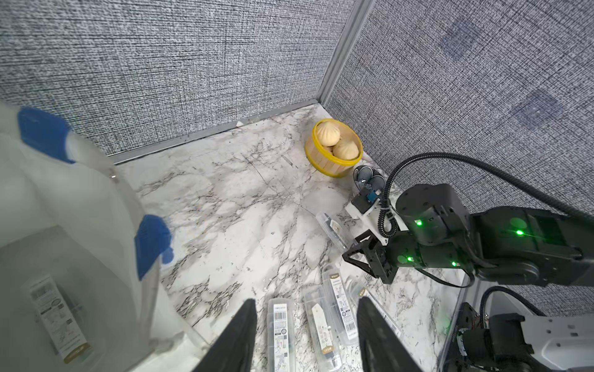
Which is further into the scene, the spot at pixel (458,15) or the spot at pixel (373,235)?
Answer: spot at pixel (458,15)
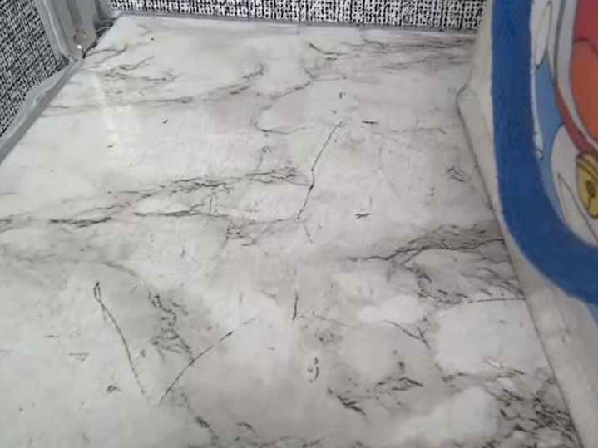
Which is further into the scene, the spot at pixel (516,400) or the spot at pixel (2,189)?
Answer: spot at pixel (2,189)
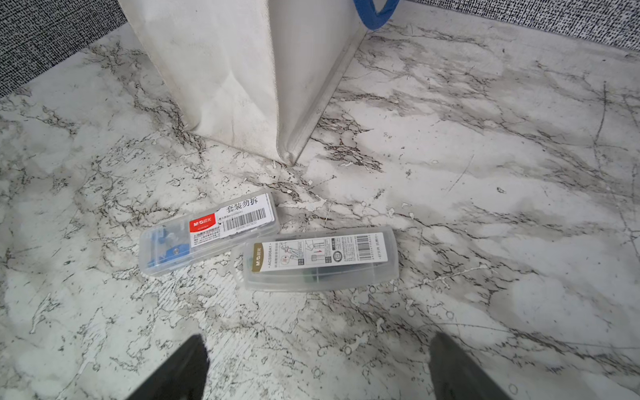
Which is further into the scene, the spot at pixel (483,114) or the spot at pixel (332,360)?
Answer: spot at pixel (483,114)
